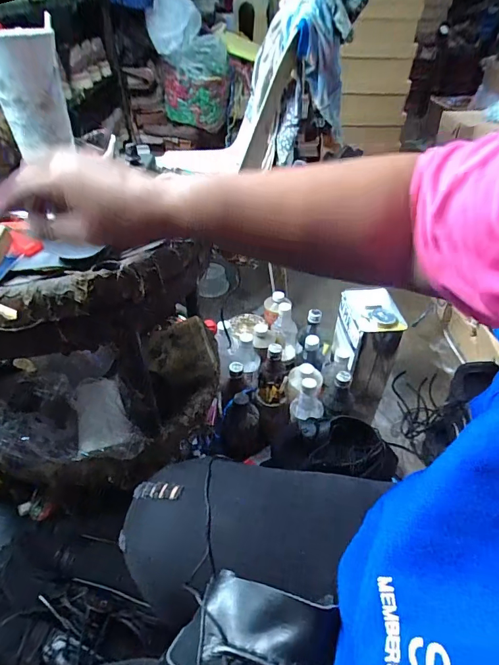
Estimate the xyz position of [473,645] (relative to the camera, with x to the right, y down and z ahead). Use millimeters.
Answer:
(83, 116, 147)

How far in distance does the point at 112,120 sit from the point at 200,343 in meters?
1.231

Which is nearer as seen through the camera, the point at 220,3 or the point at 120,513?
the point at 120,513

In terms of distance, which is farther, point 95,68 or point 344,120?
point 344,120

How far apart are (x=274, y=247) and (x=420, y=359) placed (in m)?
0.863

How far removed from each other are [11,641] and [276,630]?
497mm

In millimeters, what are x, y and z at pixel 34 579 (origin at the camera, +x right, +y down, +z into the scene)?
(-306, 351, 561)

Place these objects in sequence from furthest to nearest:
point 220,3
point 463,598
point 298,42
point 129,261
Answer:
point 220,3
point 298,42
point 129,261
point 463,598

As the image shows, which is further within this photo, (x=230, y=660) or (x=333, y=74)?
(x=333, y=74)

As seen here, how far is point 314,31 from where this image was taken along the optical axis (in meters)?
0.727

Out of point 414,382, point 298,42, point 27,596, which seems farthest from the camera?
point 414,382

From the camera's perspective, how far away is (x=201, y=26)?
56.77 inches

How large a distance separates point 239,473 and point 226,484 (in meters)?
0.019

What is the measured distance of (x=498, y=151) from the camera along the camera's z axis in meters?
0.225

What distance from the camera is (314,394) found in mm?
784

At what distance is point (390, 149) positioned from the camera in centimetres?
179.0

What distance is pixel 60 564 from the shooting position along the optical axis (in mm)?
550

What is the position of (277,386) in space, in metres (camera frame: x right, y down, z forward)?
(0.059, 0.114, 0.829)

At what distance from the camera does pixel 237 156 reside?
1.130 metres

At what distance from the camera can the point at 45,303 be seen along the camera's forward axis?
0.353m

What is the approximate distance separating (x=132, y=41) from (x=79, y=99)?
0.435 metres

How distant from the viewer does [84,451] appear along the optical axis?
48.9 centimetres

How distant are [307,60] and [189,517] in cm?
83.1
